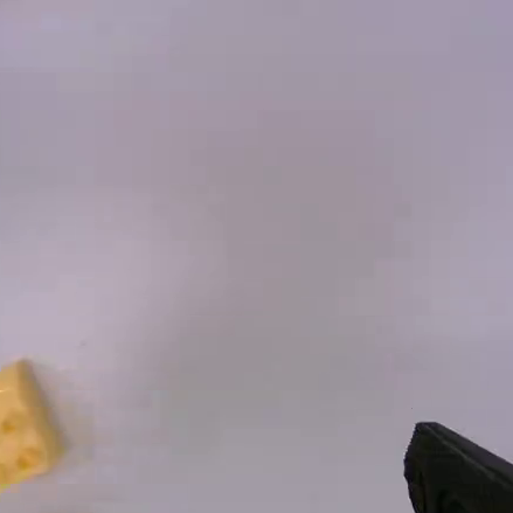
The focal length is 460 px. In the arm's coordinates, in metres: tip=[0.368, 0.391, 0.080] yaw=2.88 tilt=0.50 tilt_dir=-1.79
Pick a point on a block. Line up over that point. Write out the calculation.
Block: pixel (2, 413)
Where the gripper would land: (198, 373)
Error right in the image ≈ -0.080 m
Error up in the image ≈ -0.013 m
Image right, in the arm's axes = (cos(yaw), sin(yaw)) = (cos(2.88), sin(2.88)) = (-0.966, 0.259)
Image up, in the arm's axes = (-sin(yaw), cos(yaw)) = (-0.259, -0.966)
Move = error right × image right + error up × image up = -0.080 × (-0.966, 0.259) + (-0.013) × (-0.259, -0.966) = (0.081, -0.008) m
New position = tip + move = (0.368, 0.391) + (0.081, -0.008) = (0.449, 0.383) m
Length of the move = √(0.081² + (-0.008)²) = 0.081 m
Lined up before moving (within 0.02 m)? 0.081 ≥ 0.02, so no
